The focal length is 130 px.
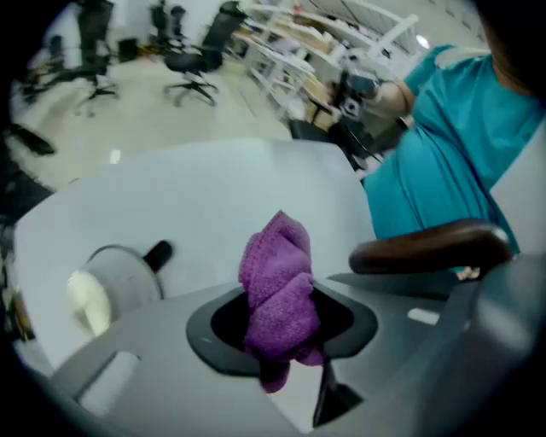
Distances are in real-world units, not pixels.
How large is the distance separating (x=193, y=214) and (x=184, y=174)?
0.05 m

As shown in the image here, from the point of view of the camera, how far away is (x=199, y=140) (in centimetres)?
95.8

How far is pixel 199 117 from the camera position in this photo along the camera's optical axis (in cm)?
101.2

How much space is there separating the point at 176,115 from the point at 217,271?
5.223 feet

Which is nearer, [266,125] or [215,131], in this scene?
[215,131]

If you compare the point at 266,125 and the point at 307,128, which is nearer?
the point at 307,128

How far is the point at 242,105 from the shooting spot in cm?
134.4

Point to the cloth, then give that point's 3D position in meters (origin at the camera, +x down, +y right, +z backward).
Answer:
(277, 286), at (0.051, 0.002, -0.086)

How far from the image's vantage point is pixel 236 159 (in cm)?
17.9

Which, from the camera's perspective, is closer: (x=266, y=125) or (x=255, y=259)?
(x=255, y=259)

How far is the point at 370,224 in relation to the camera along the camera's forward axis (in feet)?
1.08

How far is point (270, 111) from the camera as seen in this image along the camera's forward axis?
156.4 centimetres

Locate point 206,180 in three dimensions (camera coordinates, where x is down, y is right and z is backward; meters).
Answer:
(-0.045, -0.087, -0.151)

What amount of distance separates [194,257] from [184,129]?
1.38m

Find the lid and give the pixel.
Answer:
(115, 282)

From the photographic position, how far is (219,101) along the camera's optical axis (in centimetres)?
119.3

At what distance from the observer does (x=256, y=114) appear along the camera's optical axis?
1397 mm

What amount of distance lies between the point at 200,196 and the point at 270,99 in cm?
243.6

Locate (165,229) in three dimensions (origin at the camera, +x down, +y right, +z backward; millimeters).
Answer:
(14, -118, -114)
